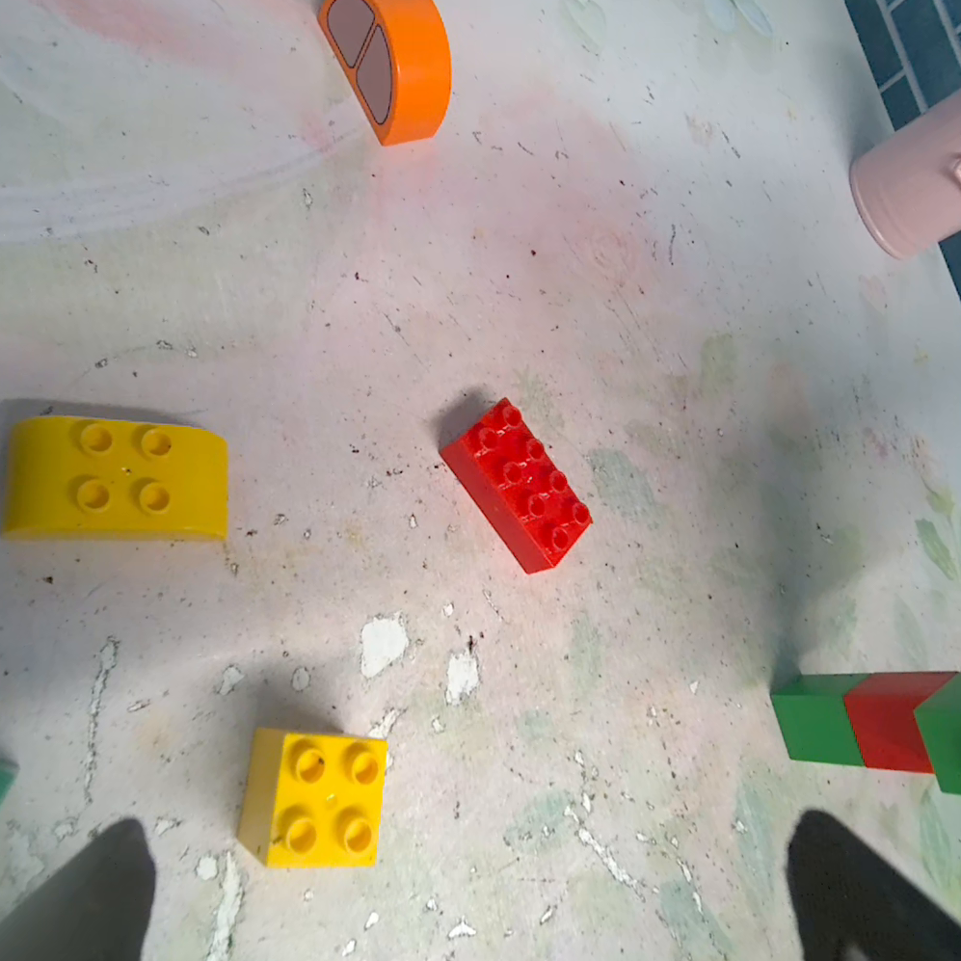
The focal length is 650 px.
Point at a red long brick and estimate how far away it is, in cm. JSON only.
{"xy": [516, 490], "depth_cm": 26.5}
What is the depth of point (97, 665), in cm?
19.7
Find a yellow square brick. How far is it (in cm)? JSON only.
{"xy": [316, 798], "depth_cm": 18.1}
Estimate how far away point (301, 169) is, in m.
0.278
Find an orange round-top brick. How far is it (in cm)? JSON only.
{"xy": [400, 57], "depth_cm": 27.3}
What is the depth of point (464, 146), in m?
0.329
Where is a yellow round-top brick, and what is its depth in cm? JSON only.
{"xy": [117, 478], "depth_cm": 19.5}
